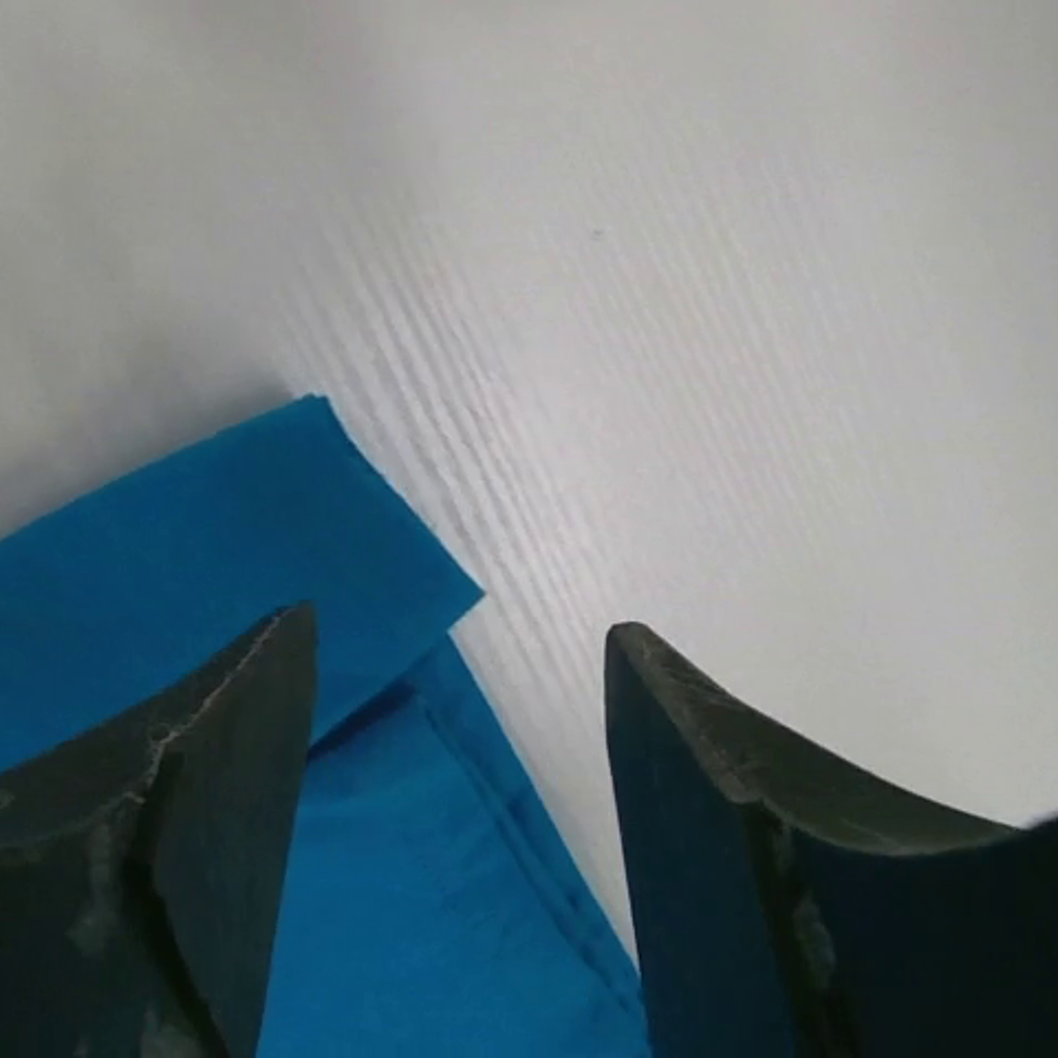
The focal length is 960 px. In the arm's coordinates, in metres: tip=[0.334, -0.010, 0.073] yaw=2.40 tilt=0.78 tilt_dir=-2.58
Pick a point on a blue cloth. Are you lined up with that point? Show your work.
Blue cloth: pixel (446, 946)
Spot straight below the gripper: (389, 571)
Offset right in the image: about 0.014 m
Offset up in the image: about -0.093 m
Image right, in the arm's axes = (cos(yaw), sin(yaw)) = (cos(2.40), sin(2.40)) = (-0.737, 0.675)
Image up, in the arm's axes = (-sin(yaw), cos(yaw)) = (-0.675, -0.737)
Move = offset right * image right + offset up * image up = 0.014 * (-0.737, 0.675) + (-0.093) * (-0.675, -0.737) = (0.052, 0.078) m
Target = tip + move = (0.334, -0.010) + (0.052, 0.078) = (0.386, 0.068) m
Distance to move = sqrt(0.052^2 + 0.078^2) = 0.094 m
Lined up (within 0.02 m)? 0.094 >= 0.02, so no
